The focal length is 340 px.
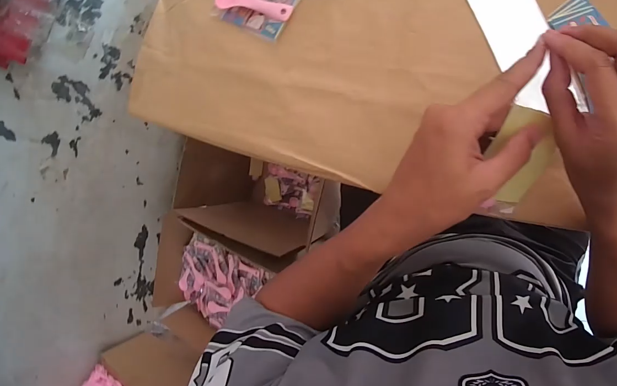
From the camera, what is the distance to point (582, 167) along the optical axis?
0.569 ft

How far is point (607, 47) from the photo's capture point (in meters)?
0.128

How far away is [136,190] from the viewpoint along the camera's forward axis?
119.6 cm

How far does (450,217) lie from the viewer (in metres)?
0.218

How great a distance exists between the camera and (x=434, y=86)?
0.984ft

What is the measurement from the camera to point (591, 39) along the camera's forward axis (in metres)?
0.137

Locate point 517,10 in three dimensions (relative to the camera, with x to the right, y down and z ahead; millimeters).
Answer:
(204, -183, 256)

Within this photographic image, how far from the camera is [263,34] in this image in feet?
1.164

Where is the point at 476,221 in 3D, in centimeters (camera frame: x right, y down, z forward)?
(24.2, 4.8, 45.4)

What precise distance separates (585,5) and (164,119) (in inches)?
21.08

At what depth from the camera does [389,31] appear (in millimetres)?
310

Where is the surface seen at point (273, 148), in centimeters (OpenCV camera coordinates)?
(-3.7, -4.6, 35.8)

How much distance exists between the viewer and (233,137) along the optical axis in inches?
14.98
